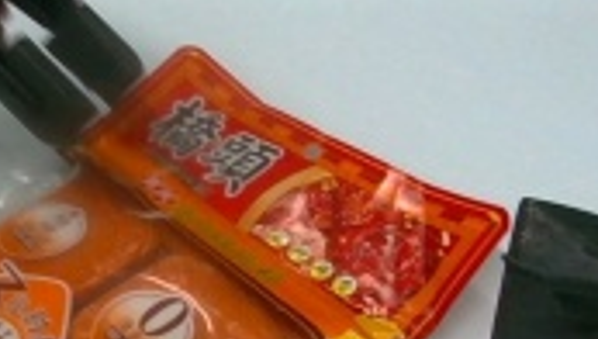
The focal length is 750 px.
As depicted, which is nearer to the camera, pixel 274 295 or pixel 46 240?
pixel 274 295

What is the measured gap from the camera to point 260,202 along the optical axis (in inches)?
12.23

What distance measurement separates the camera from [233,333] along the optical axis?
25.5cm

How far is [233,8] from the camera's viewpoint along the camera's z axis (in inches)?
18.24

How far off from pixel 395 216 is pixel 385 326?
49 millimetres

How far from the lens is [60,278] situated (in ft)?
0.89

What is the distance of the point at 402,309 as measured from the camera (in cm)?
26.8

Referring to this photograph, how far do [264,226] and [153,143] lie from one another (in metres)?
0.07

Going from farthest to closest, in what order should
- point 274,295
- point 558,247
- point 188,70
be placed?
point 188,70
point 274,295
point 558,247

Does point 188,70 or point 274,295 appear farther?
point 188,70

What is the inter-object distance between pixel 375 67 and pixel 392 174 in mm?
113

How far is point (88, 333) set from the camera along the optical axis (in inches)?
9.88

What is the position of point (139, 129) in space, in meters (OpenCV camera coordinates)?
(-0.074, -0.019, 0.343)

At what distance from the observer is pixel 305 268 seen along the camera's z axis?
0.28m

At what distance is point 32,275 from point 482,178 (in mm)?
193

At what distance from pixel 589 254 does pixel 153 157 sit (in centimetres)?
26.5

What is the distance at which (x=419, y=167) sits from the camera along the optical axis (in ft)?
1.14

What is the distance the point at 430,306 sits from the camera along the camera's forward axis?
0.27 metres

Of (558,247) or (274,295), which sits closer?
(558,247)

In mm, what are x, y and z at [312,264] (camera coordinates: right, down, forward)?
(4, 36, 286)

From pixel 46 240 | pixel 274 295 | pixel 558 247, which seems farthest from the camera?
pixel 46 240

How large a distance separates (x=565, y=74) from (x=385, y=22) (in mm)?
99

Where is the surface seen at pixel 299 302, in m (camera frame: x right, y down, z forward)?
(-0.001, 0.046, 0.265)
